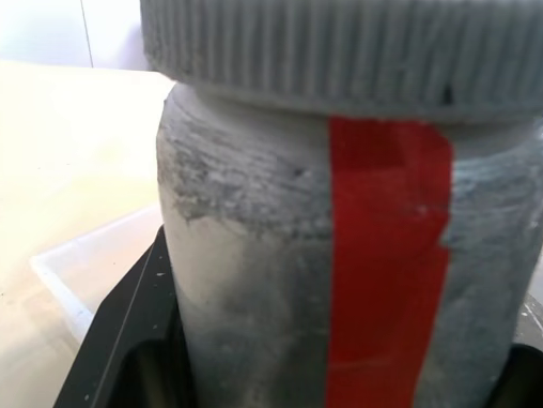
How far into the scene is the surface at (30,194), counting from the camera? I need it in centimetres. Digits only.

31.3

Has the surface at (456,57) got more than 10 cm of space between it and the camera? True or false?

False.

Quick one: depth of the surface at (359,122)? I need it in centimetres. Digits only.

5.0

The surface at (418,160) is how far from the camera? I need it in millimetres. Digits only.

52

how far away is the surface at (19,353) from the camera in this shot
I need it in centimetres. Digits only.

19.4

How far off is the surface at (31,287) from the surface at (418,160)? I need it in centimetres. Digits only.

23.6

